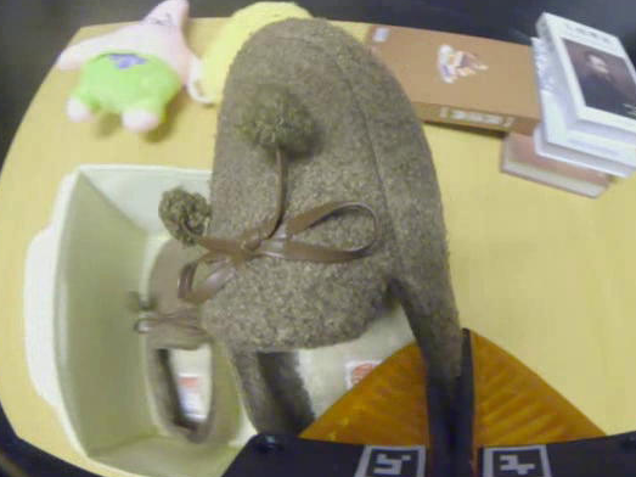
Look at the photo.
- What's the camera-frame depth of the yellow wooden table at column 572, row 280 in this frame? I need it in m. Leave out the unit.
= 0.427
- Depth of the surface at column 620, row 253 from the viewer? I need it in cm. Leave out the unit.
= 43.8
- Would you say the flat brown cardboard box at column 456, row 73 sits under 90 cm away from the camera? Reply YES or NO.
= YES.
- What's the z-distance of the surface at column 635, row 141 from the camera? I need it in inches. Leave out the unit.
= 16.3
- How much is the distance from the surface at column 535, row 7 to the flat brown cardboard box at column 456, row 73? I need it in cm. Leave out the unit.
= 40.4
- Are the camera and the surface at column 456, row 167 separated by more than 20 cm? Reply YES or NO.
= YES.
